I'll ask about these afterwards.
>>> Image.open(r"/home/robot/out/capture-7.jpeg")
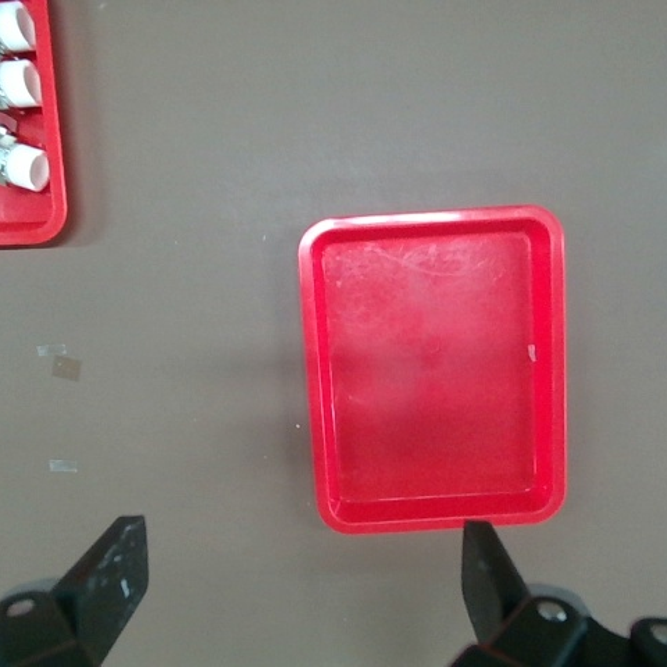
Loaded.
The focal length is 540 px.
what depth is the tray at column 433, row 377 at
57.8 cm
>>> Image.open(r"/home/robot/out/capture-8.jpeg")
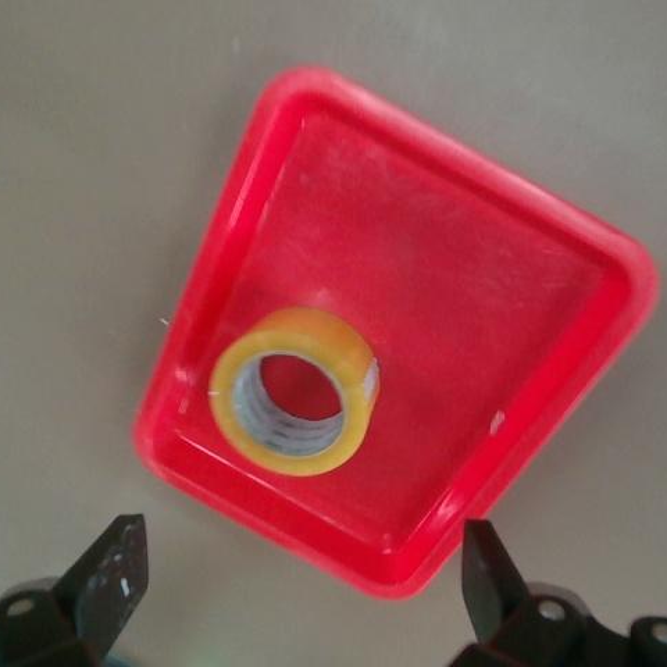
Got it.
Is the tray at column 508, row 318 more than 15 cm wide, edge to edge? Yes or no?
yes
